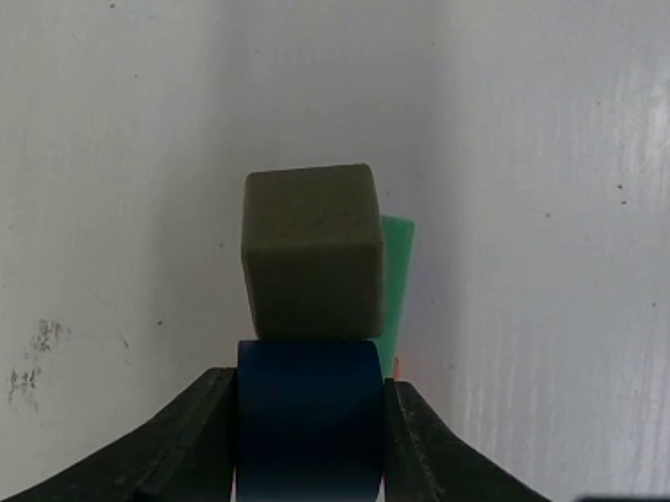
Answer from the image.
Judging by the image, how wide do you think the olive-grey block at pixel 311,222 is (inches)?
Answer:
~1.1 inches
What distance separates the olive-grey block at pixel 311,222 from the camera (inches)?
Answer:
~5.6 inches
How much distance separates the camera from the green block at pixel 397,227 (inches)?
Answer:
~7.8 inches
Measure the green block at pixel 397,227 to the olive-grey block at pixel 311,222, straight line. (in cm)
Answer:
~6.1 centimetres
